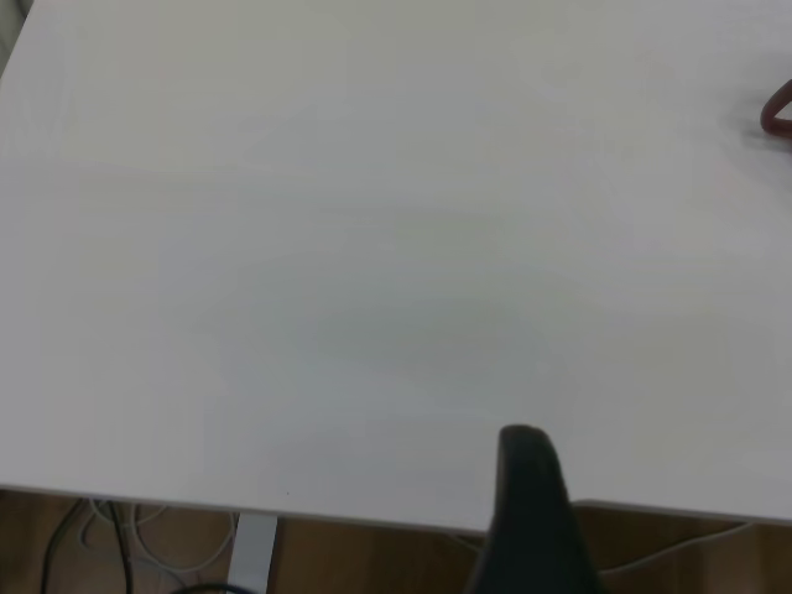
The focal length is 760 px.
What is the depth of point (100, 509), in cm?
158.9
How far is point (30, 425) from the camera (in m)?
0.474
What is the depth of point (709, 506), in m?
0.458
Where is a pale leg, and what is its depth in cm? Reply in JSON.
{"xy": [254, 550], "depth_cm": 149.9}
